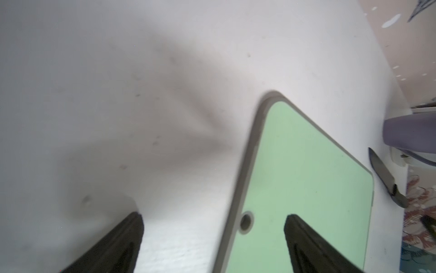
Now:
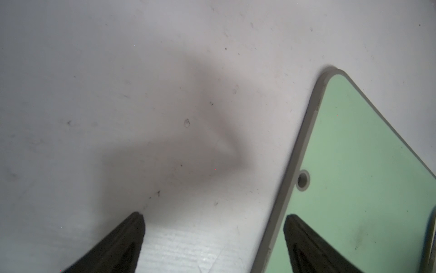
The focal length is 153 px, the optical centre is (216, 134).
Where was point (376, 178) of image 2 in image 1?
[321, 193]
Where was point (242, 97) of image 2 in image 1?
[165, 150]
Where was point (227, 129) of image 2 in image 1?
[146, 194]
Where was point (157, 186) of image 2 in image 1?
out of view
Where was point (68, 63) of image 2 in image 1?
out of view
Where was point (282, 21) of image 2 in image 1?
[211, 51]
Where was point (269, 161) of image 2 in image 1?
[206, 212]
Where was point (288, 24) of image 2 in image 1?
[219, 54]
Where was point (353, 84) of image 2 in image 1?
[295, 107]
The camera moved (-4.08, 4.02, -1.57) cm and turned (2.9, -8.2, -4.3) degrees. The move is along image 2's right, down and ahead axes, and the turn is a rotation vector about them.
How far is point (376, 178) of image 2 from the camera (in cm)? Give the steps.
Match in image 1: (321, 193)
Lens distortion: small
Without the rotation = (321, 193) rotated by (-2.9, 8.2, 4.3) degrees = (354, 220)
Disparity in y = 220 - 178 = 42 px
Pixels from centre = 220 - 134 = 86 px
Depth = (focal length · move down - pixels from centre · move ahead) / disparity = (153 · 4.02 - 86 · (-1.57)) / 42 = (615.06 - (-135.02)) / 42 = 750.08 / 42 = 17.9 cm
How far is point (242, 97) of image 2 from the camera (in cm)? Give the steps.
Match in image 1: (165, 150)
Lens distortion: small
Without the rotation = (165, 150) rotated by (-2.9, 8.2, 4.3) degrees = (187, 154)
Disparity in y = 154 - 97 = 57 px
Pixels from centre = 154 - 134 = 20 px
Depth = (focal length · move down - pixels from centre · move ahead) / disparity = (153 · 4.02 - 20 · (-1.57)) / 57 = (615.06 - (-31.4)) / 57 = 646.46 / 57 = 11.3 cm
